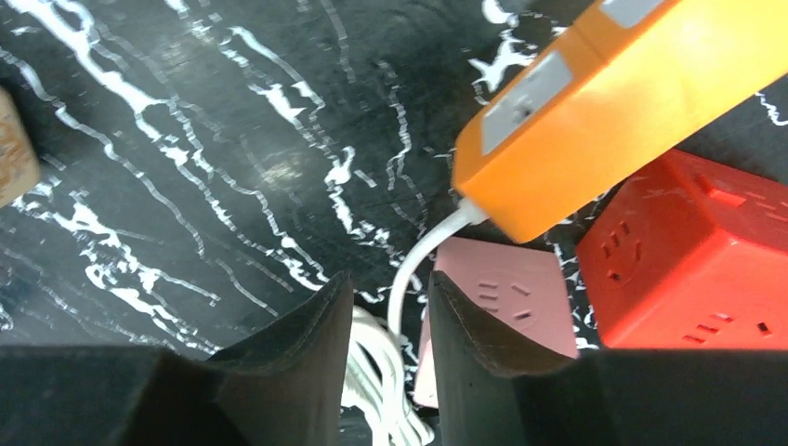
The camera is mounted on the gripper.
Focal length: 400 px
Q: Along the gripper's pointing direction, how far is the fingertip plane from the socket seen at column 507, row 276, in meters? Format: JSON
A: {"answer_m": 0.015}
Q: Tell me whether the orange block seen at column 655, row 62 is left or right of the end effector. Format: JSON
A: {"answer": "right"}
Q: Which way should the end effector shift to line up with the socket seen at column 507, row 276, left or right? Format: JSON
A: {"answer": "right"}
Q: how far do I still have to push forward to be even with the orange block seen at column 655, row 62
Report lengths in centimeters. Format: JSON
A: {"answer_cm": 1.0}
